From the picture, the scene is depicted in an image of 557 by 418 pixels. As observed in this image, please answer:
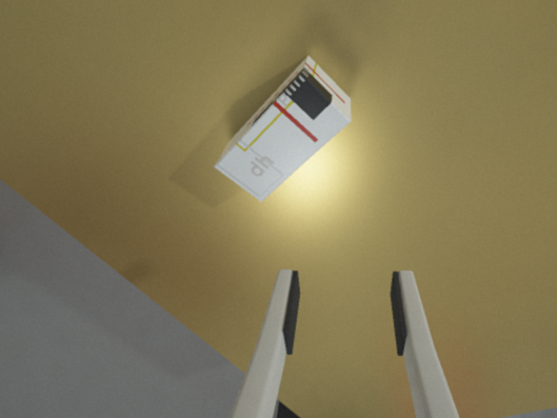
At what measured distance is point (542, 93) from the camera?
0.198m

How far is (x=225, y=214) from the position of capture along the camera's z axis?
0.301 metres

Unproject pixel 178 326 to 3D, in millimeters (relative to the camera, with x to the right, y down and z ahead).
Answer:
(-413, 509, 1639)

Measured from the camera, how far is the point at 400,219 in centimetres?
27.5

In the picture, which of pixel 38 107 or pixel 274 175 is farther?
pixel 38 107

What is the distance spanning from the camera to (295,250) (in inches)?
12.33

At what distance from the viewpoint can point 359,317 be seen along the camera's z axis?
35.7 centimetres

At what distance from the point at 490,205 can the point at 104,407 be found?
8.275 ft

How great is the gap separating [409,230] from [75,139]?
0.257 meters

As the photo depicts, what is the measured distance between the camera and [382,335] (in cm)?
37.0

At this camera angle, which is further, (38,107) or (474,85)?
(38,107)

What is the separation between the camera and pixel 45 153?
0.292 meters

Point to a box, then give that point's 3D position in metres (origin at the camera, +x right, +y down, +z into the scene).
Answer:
(285, 131), at (0.006, -0.045, 0.206)

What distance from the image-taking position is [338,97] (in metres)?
0.206

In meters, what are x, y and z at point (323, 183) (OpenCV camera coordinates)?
(0.036, -0.019, 0.267)

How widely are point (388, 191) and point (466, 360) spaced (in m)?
0.260

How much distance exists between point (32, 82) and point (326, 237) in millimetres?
226
